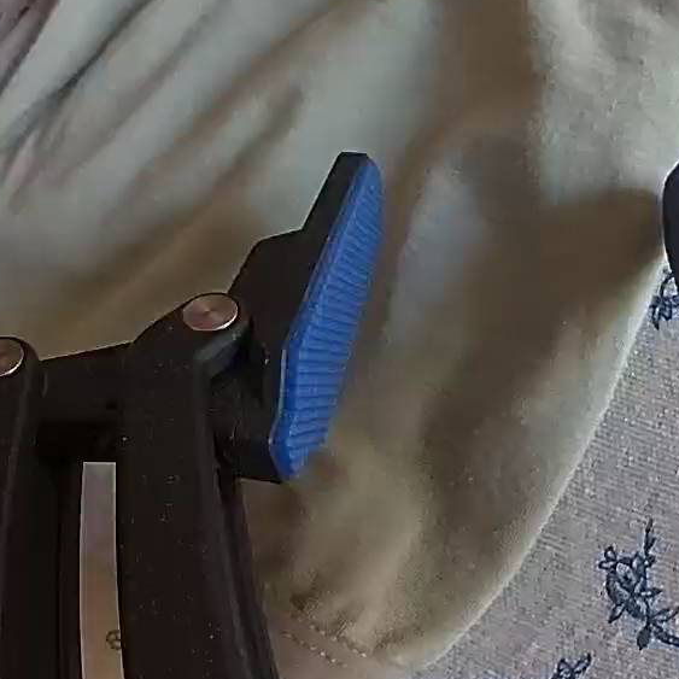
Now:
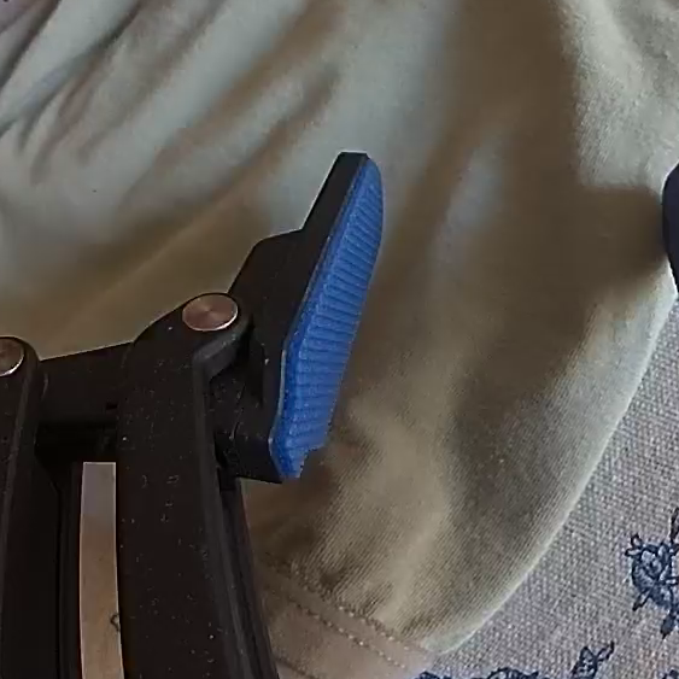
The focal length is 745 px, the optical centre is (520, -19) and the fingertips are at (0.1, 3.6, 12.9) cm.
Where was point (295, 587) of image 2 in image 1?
[268, 607]
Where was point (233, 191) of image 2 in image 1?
[202, 217]
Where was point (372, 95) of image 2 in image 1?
[335, 114]
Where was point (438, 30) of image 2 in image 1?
[405, 45]
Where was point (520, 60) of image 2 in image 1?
[487, 74]
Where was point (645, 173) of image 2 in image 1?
[617, 184]
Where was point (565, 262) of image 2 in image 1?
[534, 279]
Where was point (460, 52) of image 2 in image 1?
[427, 66]
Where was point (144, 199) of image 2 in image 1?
[118, 228]
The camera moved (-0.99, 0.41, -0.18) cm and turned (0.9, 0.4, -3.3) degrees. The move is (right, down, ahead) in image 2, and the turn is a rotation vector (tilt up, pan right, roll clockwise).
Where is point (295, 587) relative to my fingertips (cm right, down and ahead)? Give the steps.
In image 1: (268, 607)
Lens distortion: too large to triangulate
Estimated depth ≈ 8.3 cm
Right of the camera ≈ -3.5 cm
Down from the camera ≈ 9.4 cm
From the fingertips = (right, down, depth) − fingertips = (-3.5, 9.4, 8.3) − (0.1, 3.6, 12.9) = (-3.6, 5.8, -4.6) cm
Would closing now pinch that exact spot? no
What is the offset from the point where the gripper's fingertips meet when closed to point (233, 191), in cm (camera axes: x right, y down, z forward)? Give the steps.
In image 1: (202, 217)
Lens distortion: too large to triangulate
Estimated depth ≈ 13.8 cm
Right of the camera ≈ -5.8 cm
Down from the camera ≈ 4.2 cm
From the fingertips = (right, down, depth) − fingertips = (-5.8, 4.2, 13.8) − (0.1, 3.6, 12.9) = (-5.9, 0.6, 0.9) cm
Would closing now pinch that exact spot? no
